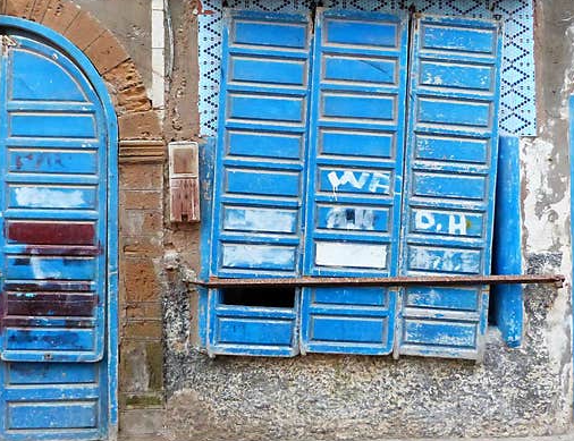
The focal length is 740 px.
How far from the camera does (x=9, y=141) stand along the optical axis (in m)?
5.31

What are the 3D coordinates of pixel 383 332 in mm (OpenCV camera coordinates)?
(708, 818, 5414)

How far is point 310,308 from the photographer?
17.7ft

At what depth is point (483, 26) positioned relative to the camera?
5.47m

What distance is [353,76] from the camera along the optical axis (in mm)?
5414

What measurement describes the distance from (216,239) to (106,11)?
5.99 ft

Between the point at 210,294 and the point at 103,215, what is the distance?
946 mm

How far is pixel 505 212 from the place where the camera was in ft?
18.1

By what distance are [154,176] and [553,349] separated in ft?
10.5

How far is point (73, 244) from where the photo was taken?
5.33 metres

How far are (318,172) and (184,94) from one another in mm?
1126

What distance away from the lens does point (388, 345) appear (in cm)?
542

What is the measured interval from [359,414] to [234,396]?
3.01 ft

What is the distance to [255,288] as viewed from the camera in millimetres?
5534

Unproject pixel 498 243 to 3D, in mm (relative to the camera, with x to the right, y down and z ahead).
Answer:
(1605, 172, 5605)

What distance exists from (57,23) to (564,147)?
3.83 meters

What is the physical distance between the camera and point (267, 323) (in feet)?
17.6

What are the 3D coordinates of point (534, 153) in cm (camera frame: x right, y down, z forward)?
(186, -50, 552)
